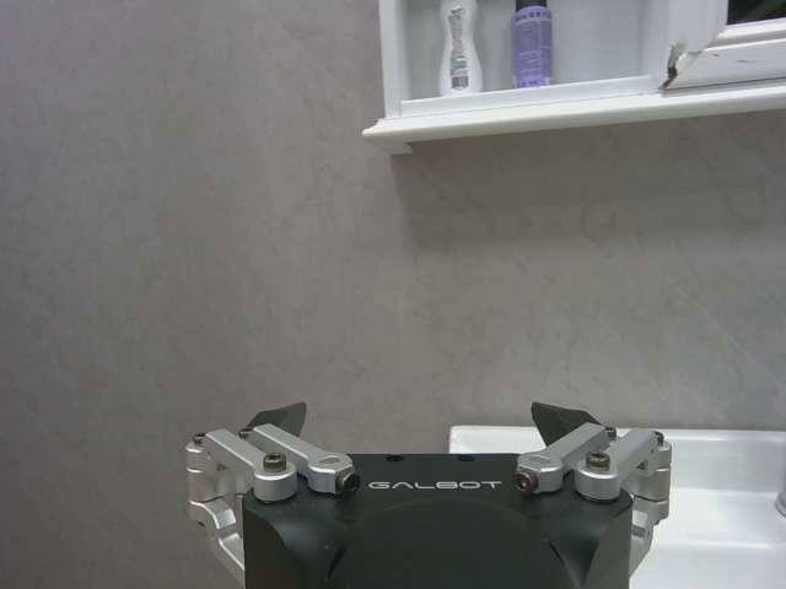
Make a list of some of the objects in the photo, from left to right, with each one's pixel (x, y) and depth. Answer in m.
1. white bottle: [461, 74], 0.539 m
2. purple bottle: [531, 27], 0.523 m
3. white wall cabinet: [615, 60], 0.558 m
4. white sink: [723, 529], 0.528 m

